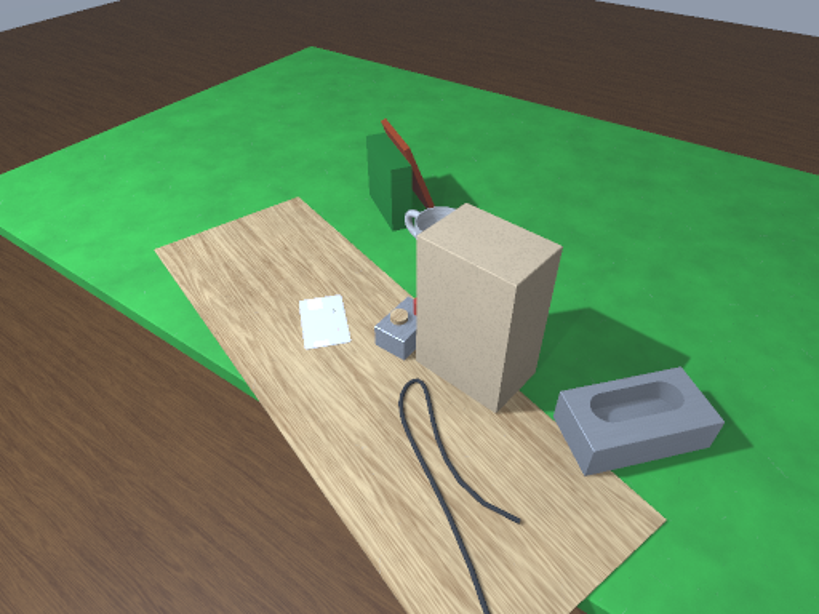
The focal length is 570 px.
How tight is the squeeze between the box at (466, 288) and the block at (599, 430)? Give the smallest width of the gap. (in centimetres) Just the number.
4.6
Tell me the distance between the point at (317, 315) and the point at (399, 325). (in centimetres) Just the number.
11.6
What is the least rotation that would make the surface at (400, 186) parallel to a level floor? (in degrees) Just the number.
90
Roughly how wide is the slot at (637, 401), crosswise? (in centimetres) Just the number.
3.5
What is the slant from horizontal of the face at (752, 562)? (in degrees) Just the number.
0
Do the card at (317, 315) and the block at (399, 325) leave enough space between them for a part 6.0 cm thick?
No.
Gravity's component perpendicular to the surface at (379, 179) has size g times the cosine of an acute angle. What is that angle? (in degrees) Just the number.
90
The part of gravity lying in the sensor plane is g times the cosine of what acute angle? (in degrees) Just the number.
43
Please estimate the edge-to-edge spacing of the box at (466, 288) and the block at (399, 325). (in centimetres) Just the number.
1.2
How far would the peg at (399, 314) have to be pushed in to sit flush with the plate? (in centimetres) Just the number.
0.7
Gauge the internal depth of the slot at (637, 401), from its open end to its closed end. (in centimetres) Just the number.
2.6
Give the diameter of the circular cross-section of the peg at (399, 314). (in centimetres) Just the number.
2.1
